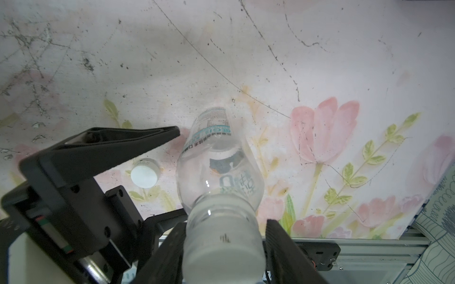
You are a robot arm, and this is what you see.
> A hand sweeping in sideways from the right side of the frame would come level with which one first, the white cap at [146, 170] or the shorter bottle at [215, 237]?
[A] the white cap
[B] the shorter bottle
B
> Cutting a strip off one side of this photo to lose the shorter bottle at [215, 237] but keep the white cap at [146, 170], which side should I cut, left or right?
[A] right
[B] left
A
